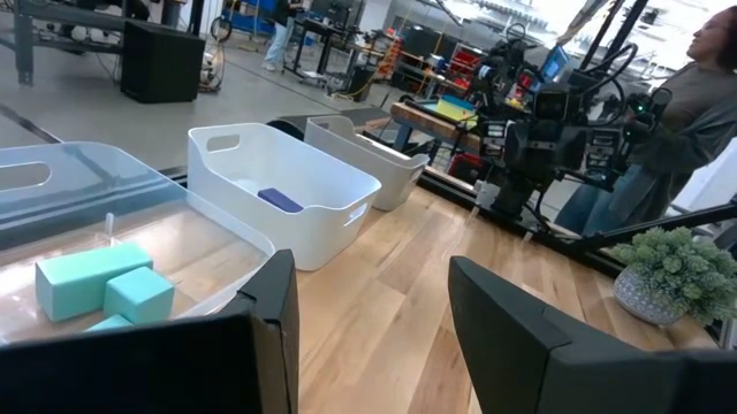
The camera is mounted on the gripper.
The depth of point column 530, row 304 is 7.5 cm.
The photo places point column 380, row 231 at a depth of 52.5 cm.
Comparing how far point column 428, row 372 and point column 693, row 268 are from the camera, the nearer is point column 428, row 372.
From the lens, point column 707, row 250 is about 50.6 cm away.
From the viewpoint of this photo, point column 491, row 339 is 7.8 cm away.
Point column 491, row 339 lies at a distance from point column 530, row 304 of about 1.1 cm.
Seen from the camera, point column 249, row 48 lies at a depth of 451.9 cm.
